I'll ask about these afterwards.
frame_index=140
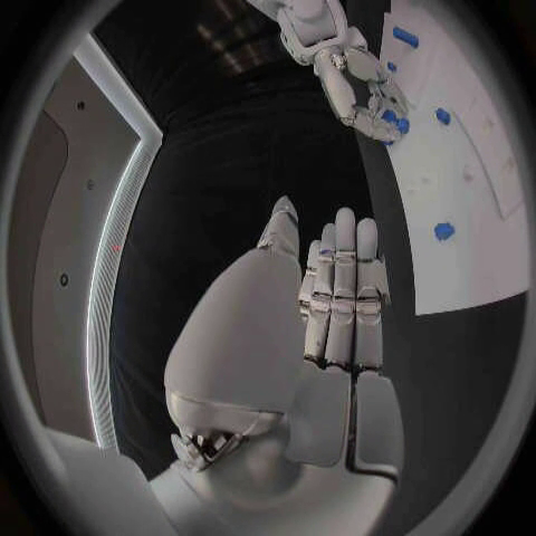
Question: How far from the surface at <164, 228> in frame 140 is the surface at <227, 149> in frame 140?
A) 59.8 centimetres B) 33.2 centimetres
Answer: A

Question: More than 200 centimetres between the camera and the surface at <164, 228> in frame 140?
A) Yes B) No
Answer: B

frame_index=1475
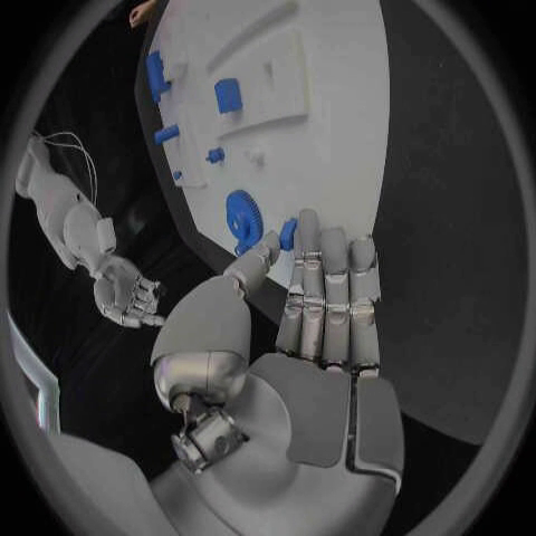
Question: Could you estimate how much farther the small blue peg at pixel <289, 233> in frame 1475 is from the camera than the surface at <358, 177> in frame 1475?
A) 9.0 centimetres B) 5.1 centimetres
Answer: B

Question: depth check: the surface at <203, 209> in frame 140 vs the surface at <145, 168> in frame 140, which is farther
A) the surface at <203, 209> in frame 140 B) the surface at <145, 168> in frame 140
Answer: B

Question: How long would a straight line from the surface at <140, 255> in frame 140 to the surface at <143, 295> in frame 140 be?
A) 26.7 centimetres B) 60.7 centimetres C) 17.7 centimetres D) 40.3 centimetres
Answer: A

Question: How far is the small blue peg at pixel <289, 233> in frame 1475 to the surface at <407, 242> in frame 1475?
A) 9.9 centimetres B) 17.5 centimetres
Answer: A

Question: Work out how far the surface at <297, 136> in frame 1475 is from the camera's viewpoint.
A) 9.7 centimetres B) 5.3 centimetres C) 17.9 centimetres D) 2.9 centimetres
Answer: A

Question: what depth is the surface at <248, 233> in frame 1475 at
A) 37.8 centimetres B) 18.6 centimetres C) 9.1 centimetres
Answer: B

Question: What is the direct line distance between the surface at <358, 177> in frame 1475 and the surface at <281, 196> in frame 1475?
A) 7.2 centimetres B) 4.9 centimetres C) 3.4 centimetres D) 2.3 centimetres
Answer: A

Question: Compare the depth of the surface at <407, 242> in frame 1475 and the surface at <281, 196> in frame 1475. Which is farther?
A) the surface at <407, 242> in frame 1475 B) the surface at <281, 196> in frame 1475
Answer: B

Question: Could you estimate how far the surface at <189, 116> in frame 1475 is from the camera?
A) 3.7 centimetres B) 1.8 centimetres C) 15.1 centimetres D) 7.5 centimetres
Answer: C

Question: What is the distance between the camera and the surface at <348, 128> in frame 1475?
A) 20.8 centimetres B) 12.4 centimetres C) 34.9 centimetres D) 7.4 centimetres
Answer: D

